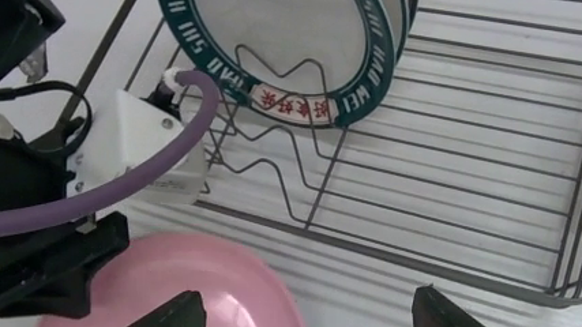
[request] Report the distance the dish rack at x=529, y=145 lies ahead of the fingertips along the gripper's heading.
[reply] Roughly 253 mm.
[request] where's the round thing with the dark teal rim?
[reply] standing in the wire rack
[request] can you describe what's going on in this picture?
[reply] a wire rack sits on a pale surface with a white dish with a lettered teal rim standing in it. a pink plate or bowl is in front of the rack at the lower left. black gripper parts, a white box-like part and a purple cable come in from the left side.
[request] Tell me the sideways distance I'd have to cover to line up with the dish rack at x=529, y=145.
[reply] Probably 177 mm right.
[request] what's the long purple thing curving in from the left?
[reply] a cable or tube
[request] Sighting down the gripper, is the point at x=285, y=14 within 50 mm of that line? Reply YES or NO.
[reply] NO.
